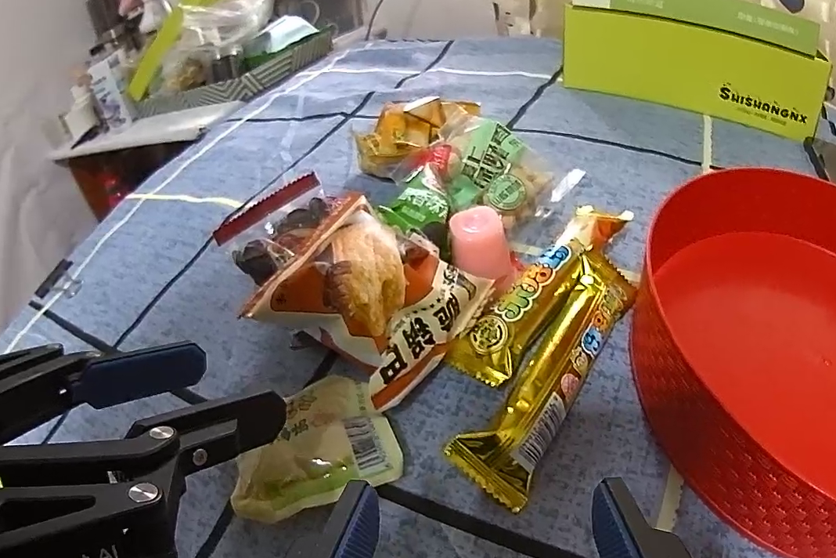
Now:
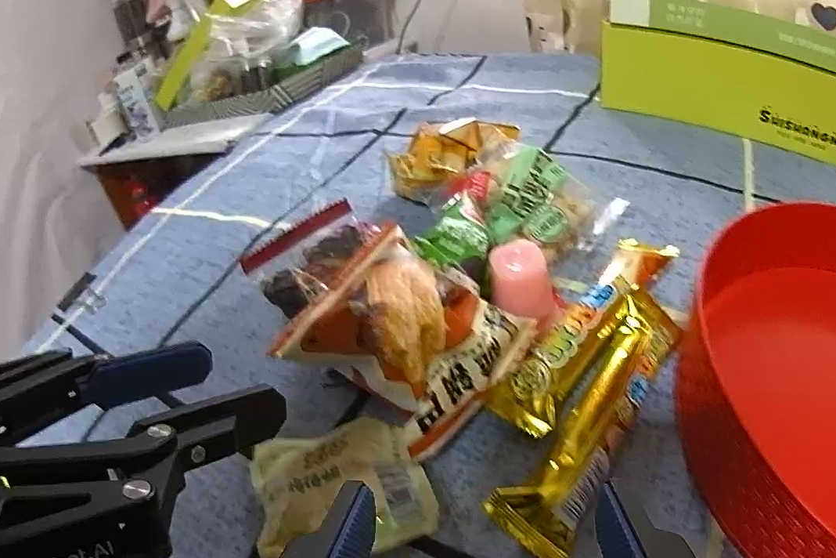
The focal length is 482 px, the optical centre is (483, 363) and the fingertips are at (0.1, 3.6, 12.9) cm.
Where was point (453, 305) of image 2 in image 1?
[413, 263]
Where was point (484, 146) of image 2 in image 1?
[446, 122]
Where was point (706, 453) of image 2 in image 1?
[662, 403]
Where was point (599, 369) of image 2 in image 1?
[554, 324]
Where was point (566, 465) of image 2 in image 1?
[522, 410]
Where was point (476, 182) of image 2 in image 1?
[438, 155]
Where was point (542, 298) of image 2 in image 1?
[499, 259]
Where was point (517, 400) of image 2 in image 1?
[476, 354]
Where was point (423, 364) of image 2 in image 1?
[385, 317]
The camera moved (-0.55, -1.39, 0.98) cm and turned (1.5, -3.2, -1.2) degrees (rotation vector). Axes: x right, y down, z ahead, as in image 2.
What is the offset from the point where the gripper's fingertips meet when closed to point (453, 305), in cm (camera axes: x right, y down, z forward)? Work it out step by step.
In image 1: (413, 263)
Lens distortion: too large to triangulate
Depth by eye ≈ 19.1 cm
Right of the camera = (x − centre x) × depth ÷ focal length = (453 − 483) × 19.1 ÷ 482 = -1.2 cm
Down from the camera = (y − centre y) × depth ÷ focal length = (305 − 363) × 19.1 ÷ 482 = -2.3 cm
From the fingertips = (right, down, depth) − fingertips = (-1.2, -2.3, 19.1) − (0.1, 3.6, 12.9) = (-1.3, -5.9, 6.2) cm
Between the fingers? no
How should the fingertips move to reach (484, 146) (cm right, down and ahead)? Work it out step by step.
In image 1: (446, 122)
Lens distortion: too large to triangulate
Depth by eye ≈ 30.4 cm
Right of the camera ≈ 0.1 cm
Down from the camera ≈ -14.8 cm
From the fingertips = (right, down, depth) − fingertips = (0.1, -14.8, 30.4) − (0.1, 3.6, 12.9) = (0.0, -18.4, 17.5) cm
Between the fingers? no
